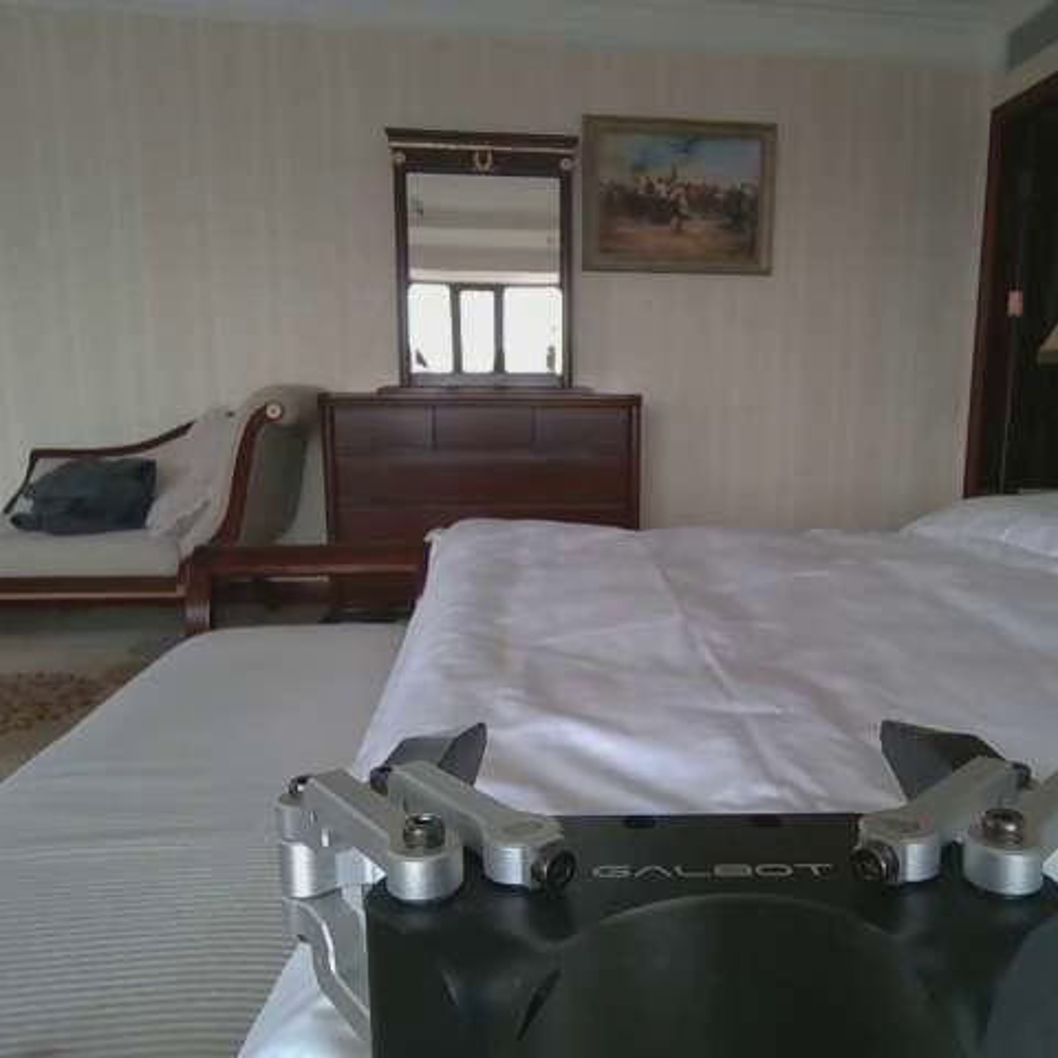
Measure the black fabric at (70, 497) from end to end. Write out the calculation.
True size ≈ 41.5 cm
Opposite edges: (23, 497), (153, 497)
Size in pixels = 153 - 23 = 130 px
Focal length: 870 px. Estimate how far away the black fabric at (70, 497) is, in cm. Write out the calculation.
Distance = focal length · true size / size in pixels = 870 · 41.5 / 130 = 277.7 cm
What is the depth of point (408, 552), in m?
1.74
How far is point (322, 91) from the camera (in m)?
3.30
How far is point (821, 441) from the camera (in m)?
3.81
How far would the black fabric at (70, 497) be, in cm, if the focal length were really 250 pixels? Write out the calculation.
Distance = focal length · true size / size in pixels = 250 · 41.5 / 130 = 79.8 cm
